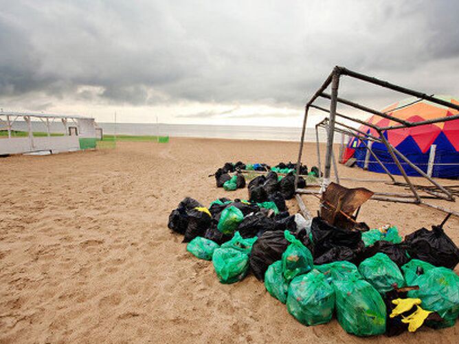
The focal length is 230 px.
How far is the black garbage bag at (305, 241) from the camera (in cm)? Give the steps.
Edges: (295, 233), (313, 253)
Physical span ~ 35.8 cm
Span in the image = sqrt((313 - 295)**2 + (253 - 233)**2) = 27 px
Depth = focal length * physical span / span in the image = 230 * 35.8 / 27 = 305.0 cm
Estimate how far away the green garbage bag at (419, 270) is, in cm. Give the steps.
Edges: (407, 284), (431, 264)
Physical span ~ 34.9 cm
Span in the image = sqrt((431 - 407)**2 + (284 - 264)**2) = 31 px
Depth = focal length * physical span / span in the image = 230 * 34.9 / 31 = 258.9 cm
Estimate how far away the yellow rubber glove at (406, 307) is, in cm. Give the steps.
Edges: (390, 313), (421, 301)
Physical span ~ 30.4 cm
Span in the image = sqrt((421 - 390)**2 + (313 - 301)**2) = 33 px
Depth = focal length * physical span / span in the image = 230 * 30.4 / 33 = 211.9 cm
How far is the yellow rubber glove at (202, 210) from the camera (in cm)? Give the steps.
Edges: (194, 208), (212, 216)
Physical span ~ 35.5 cm
Span in the image = sqrt((212 - 194)**2 + (216 - 208)**2) = 20 px
Depth = focal length * physical span / span in the image = 230 * 35.5 / 20 = 408.2 cm
